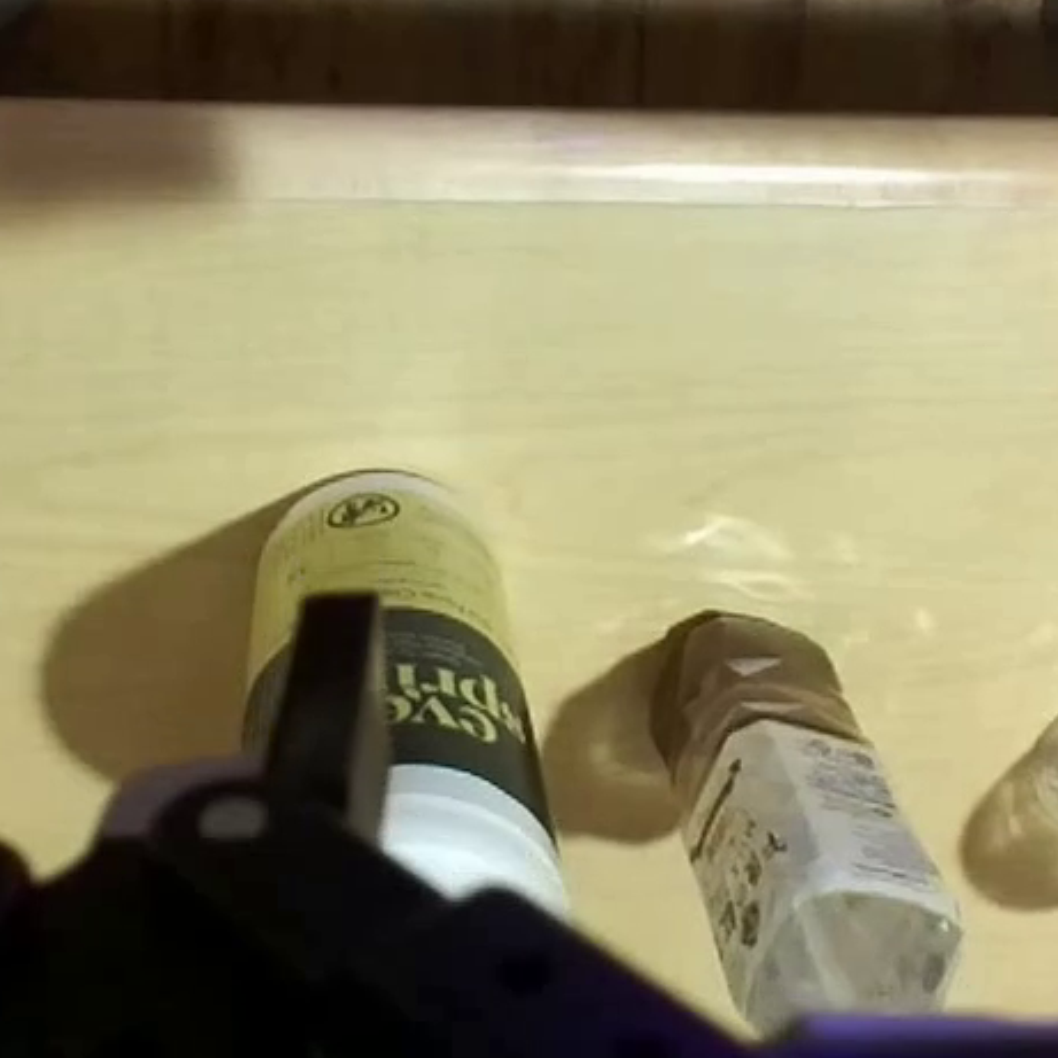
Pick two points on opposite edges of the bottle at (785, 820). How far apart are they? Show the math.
Actual span ≈ 6.7 cm
Endpoints: (686, 852), (890, 788)
Span in the image = √((890 - 686)² + (852 - 788)²) = 214 px
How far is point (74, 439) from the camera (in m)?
0.566
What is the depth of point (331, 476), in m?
0.580
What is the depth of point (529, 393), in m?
0.575
